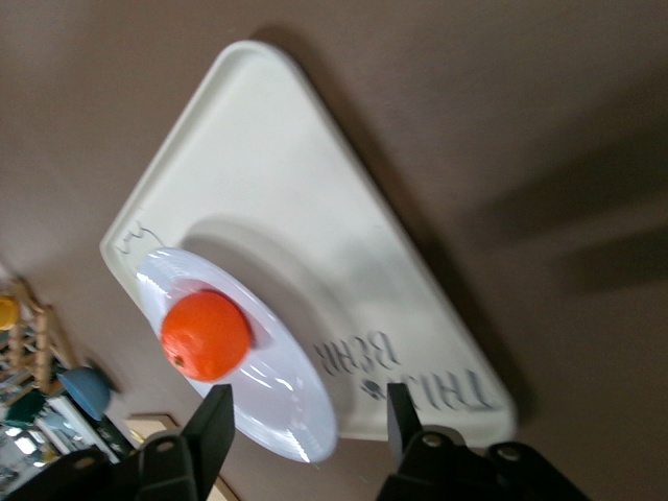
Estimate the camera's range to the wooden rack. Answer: 36.8 inches
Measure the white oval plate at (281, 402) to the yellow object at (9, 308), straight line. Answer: 31.9 inches
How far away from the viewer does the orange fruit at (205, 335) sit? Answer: 12.2 inches
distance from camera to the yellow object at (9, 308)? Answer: 33.6 inches
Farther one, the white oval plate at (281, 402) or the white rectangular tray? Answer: the white oval plate
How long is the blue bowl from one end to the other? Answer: 4.4 inches
